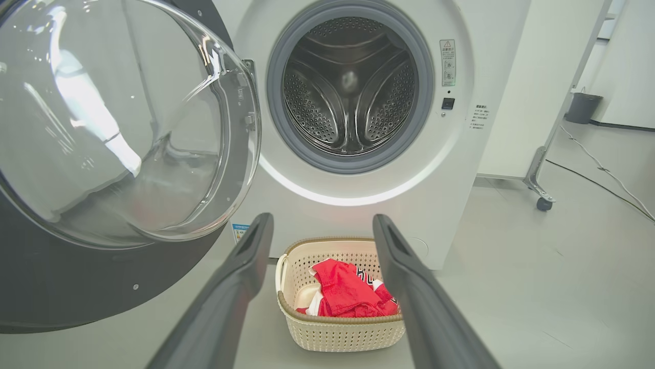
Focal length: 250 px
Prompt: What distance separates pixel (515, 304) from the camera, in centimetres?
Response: 64.2 centimetres

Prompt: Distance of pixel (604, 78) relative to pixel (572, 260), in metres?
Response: 2.594 metres

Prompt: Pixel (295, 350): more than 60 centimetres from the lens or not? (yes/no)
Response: no

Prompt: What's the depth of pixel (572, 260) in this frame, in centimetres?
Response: 78.1 centimetres

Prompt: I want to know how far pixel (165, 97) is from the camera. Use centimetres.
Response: 27.4 centimetres

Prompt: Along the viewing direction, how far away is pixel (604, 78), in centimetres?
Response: 215.9 centimetres

